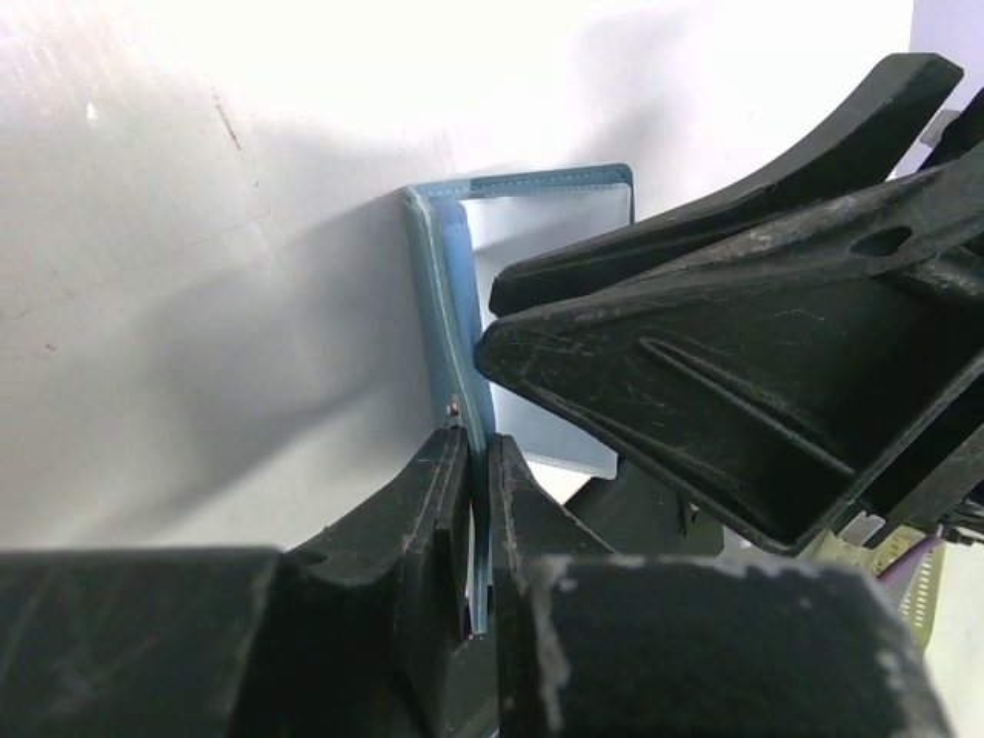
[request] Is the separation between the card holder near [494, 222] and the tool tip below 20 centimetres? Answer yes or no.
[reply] yes
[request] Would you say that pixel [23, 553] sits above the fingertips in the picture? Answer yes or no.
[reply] no
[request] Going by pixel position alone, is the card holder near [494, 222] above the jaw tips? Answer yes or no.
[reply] yes
